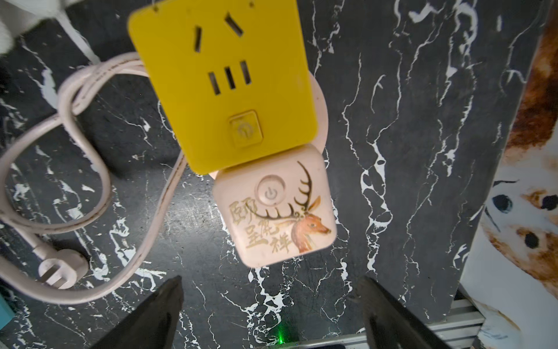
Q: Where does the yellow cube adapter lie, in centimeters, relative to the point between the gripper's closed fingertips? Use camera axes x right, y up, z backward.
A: (-1.9, 8.3, 2.1)
